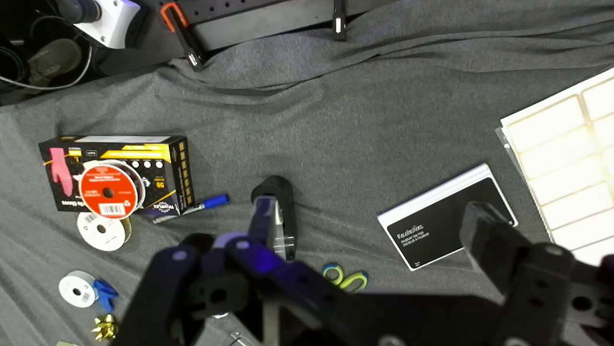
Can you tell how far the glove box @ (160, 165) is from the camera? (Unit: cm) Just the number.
59.9
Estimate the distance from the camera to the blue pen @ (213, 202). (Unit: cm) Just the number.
66.1
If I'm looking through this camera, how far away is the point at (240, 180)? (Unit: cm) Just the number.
64.9
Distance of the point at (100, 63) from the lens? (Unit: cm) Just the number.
60.3
